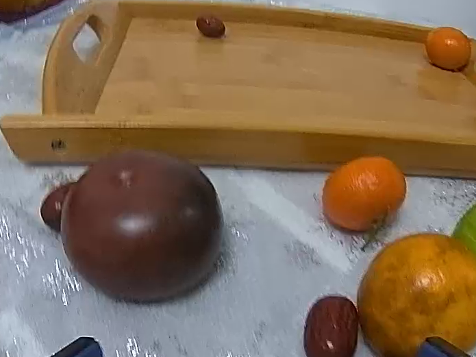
Pushing the bamboo tray at pixel (307, 142) to the dark purple fruit at pixel (141, 235) moves it, in depth from the camera, closer
Carrying the bamboo tray at pixel (307, 142) to the dark purple fruit at pixel (141, 235) means a horizontal move to the left in the frame.
In this shot, the vertical image direction of the bamboo tray at pixel (307, 142) with respect to the dark purple fruit at pixel (141, 235) is up.
